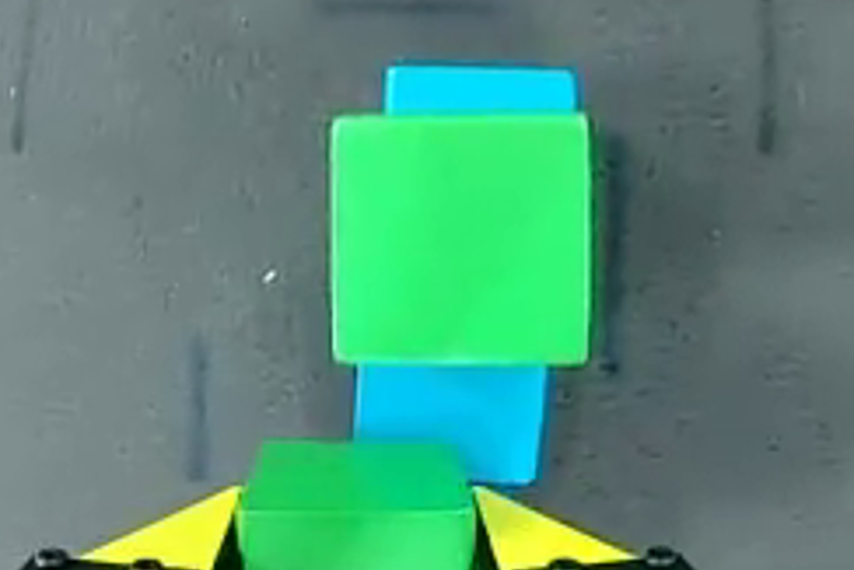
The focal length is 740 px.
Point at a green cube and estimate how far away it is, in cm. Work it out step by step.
Pixel: (456, 211)
Edges: (334, 239), (589, 239)
Span in pixels = 589 - 334 = 255 px
Real span ≈ 3.0 cm
Distance = focal length × real span / span in pixels = 740 × 3.0 / 255 = 8.7 cm
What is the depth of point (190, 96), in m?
0.150
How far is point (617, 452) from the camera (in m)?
0.139
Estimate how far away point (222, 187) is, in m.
0.149
